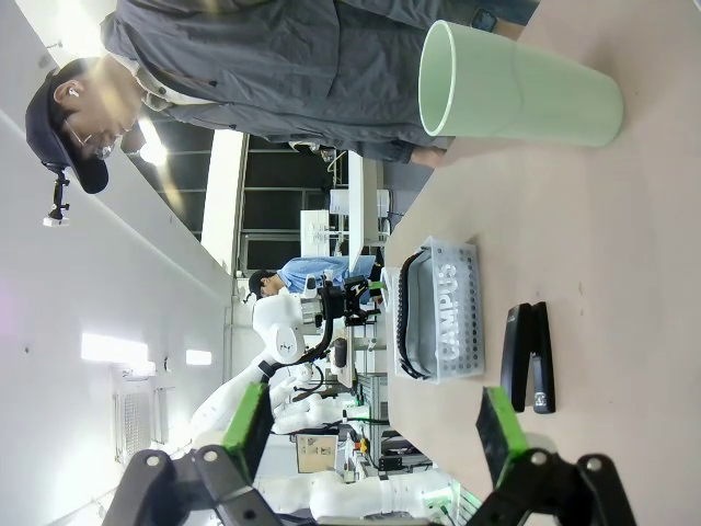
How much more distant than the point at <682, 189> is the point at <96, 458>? approximately 1.78 m
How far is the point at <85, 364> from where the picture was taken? approximately 2.10 m
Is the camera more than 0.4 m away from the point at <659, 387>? no
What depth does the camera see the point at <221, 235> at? approximately 5.57 m
